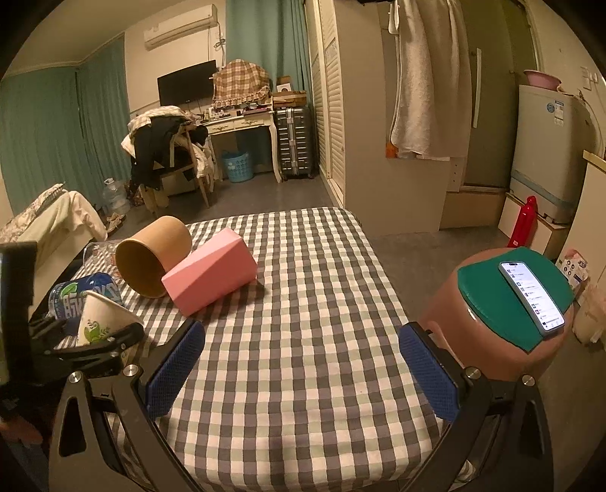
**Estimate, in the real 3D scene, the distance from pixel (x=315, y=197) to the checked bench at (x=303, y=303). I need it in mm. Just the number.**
1637

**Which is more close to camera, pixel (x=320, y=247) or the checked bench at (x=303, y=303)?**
checked bench at (x=303, y=303)

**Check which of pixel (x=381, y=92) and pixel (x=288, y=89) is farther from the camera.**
pixel (x=288, y=89)

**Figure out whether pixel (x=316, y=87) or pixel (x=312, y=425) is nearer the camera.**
pixel (x=312, y=425)

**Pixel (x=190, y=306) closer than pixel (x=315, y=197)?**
Yes

